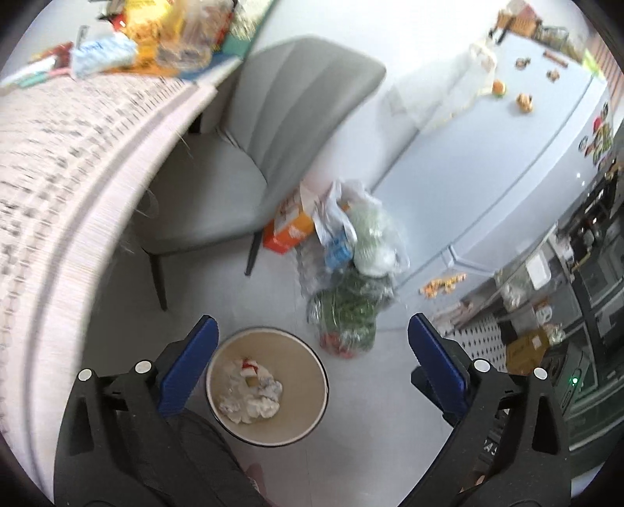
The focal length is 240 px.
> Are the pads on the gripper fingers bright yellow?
No, they are blue.
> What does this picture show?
It shows a kitchen with a covered table, a grey chair, a white fridge, bags on the floor and an open round bin between two blue-padded gripper fingers.
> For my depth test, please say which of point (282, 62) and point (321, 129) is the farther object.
point (282, 62)
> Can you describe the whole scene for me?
This is a kitchen seen from a tilted angle, with a table covered by a patterned cloth on the left, a grey chair beside it and a white fridge with magnets on the right. On the pale floor there is a round bin with some crumpled waste in it, and plastic bags of what look like vegetables sit near the fridge. The dark gripper fingers with blue pads reach in from the bottom of the picture.
